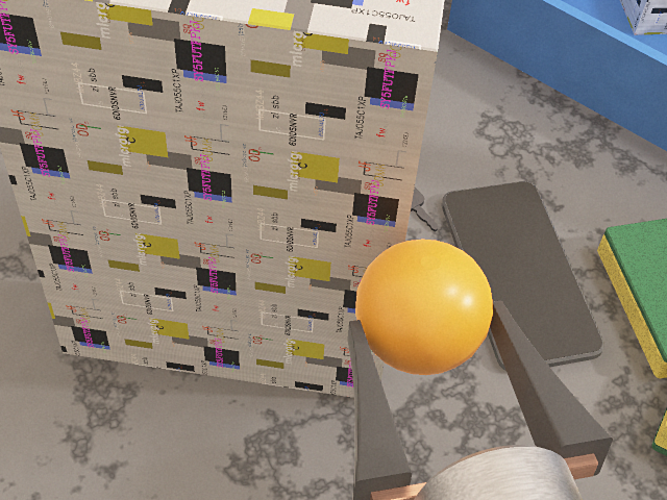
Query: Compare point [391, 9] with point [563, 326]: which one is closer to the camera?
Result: point [391, 9]
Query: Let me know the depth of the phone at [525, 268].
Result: 72.4cm
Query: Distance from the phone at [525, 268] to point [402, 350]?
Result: 26.1cm
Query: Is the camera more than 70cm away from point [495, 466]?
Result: no
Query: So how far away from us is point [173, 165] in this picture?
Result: 50.9cm
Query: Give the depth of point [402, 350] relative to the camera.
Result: 48.6cm
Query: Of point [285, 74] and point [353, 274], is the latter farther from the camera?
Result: yes
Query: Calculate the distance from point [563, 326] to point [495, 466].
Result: 30.1cm
